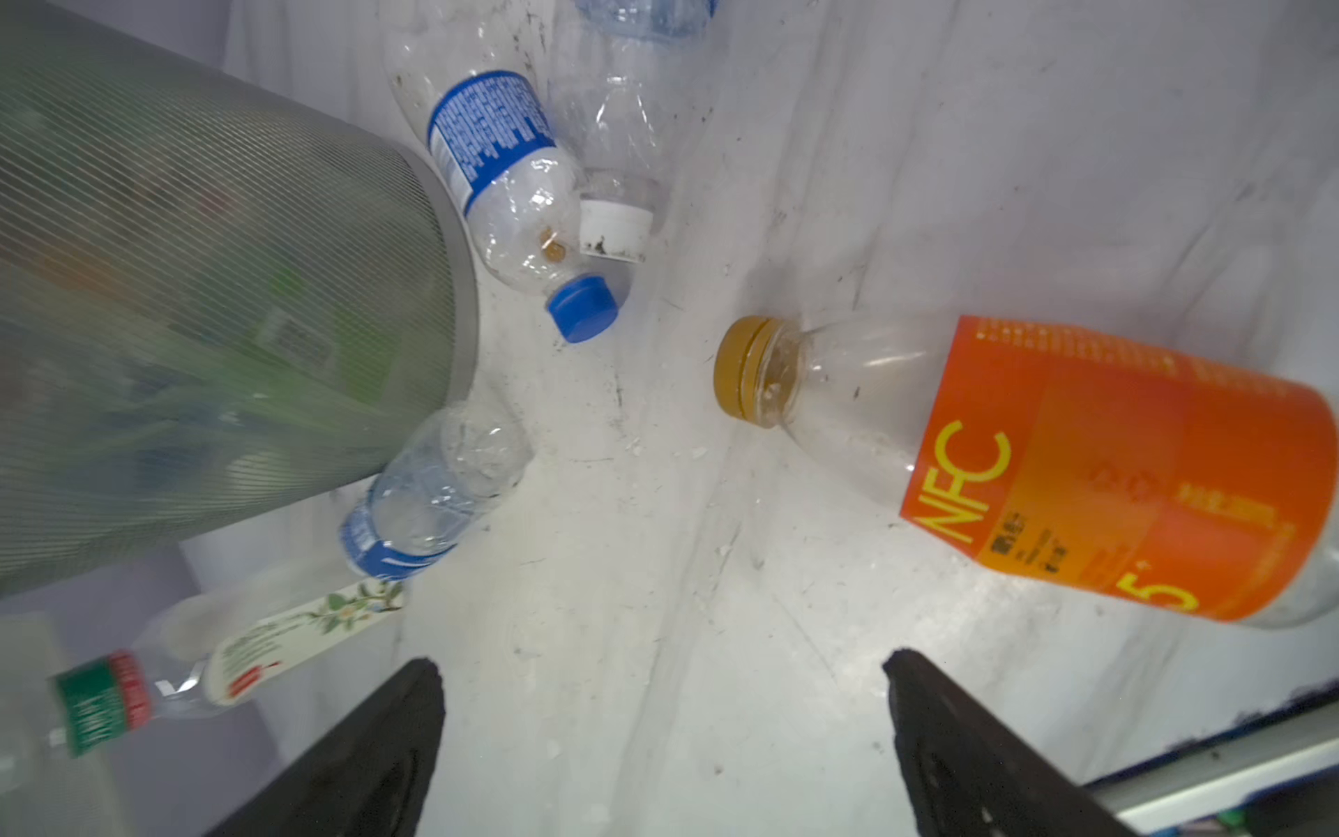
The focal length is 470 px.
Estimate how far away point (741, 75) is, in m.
0.196
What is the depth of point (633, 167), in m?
0.186
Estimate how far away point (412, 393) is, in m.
0.270
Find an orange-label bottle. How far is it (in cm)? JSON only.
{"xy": [1123, 469], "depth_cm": 11.4}
